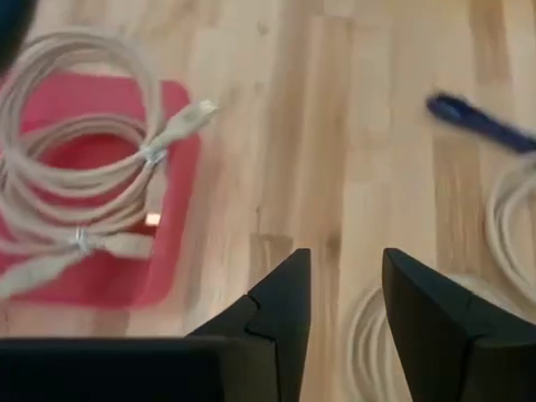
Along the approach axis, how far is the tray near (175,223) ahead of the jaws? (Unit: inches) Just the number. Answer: 7.8
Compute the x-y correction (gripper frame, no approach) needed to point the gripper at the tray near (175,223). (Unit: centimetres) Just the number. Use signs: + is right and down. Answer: [-13.6, 7.0]
